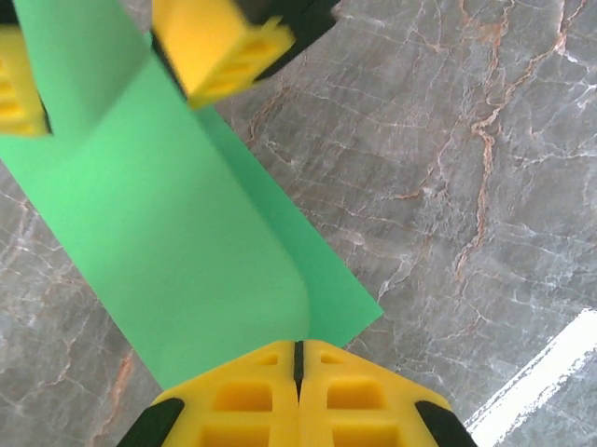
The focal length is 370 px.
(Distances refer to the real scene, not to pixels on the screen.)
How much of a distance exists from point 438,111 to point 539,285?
0.08 metres

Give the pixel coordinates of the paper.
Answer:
(187, 242)

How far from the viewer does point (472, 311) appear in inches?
5.51

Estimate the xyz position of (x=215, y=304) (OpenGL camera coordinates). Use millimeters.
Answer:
(-34, -34, -156)

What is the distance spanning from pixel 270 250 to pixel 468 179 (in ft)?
0.29

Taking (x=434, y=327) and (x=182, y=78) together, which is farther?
(x=434, y=327)

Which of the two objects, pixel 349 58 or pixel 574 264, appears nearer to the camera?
pixel 574 264

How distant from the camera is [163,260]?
0.16 metres

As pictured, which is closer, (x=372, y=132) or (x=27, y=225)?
(x=372, y=132)

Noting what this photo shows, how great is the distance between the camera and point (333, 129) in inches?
6.53

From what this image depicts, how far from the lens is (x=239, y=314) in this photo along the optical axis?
0.15 m

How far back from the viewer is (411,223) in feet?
0.49

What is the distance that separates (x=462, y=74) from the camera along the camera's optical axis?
0.16 metres

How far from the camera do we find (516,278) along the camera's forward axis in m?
0.14

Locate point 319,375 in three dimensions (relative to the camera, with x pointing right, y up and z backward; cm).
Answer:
(0.5, -3.0, -7.2)

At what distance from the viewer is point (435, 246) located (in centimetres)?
14.7

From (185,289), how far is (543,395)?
143 millimetres

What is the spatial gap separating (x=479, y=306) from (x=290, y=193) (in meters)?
0.09
